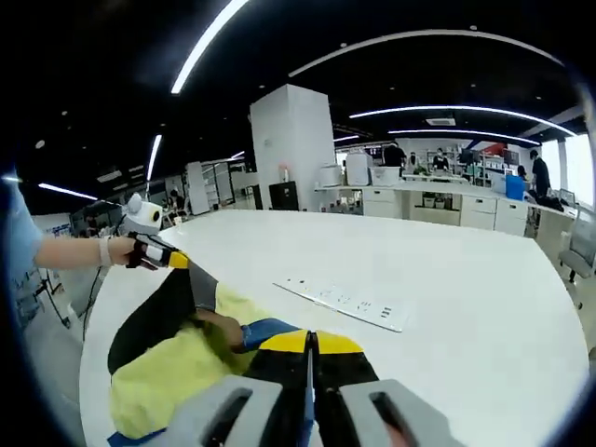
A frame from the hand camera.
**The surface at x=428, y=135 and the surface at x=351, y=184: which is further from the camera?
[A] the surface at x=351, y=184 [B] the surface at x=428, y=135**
B

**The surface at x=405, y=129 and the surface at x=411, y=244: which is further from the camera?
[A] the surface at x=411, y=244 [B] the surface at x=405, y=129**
B

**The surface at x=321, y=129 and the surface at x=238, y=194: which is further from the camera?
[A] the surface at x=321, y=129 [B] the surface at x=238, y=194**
B

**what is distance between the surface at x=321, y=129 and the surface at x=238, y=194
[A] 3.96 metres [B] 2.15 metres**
A

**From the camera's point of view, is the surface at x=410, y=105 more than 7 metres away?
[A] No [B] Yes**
A

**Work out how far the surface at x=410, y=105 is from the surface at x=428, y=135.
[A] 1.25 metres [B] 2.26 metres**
B

